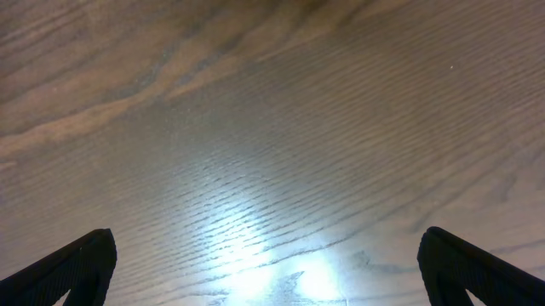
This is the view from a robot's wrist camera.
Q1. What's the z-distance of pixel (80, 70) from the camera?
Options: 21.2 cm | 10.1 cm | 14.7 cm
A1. 21.2 cm

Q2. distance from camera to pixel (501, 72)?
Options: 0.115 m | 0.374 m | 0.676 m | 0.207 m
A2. 0.207 m

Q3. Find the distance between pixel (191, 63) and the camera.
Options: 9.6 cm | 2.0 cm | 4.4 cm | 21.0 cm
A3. 21.0 cm

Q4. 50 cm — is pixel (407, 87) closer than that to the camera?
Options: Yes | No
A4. Yes

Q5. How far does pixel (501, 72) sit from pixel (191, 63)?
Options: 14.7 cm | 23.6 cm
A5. 23.6 cm

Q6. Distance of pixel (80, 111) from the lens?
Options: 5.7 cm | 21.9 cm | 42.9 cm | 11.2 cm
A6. 21.9 cm

